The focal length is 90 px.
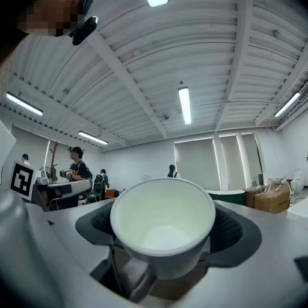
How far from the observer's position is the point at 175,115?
272.2 cm

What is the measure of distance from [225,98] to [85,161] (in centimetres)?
650.5

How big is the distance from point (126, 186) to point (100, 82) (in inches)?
164.01

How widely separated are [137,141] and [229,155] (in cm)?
409.9

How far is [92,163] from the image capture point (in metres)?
4.864

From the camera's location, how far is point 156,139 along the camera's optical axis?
3.999 metres

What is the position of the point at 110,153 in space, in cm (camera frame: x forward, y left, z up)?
(519.3, 253.9, 1.9)

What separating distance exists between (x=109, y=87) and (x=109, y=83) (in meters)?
0.112

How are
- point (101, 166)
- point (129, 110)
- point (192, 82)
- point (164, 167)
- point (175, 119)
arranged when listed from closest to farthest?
1. point (192, 82)
2. point (129, 110)
3. point (175, 119)
4. point (164, 167)
5. point (101, 166)

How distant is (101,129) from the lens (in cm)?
324.9

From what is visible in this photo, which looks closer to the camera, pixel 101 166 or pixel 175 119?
pixel 175 119

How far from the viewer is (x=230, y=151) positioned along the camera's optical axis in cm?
294.9

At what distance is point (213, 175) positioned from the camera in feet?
10.089

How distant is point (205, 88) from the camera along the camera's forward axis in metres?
1.654

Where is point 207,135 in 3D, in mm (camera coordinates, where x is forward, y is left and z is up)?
(3436, -2264, 788)

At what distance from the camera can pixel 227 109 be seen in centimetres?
194.9

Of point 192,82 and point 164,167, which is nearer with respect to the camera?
point 192,82
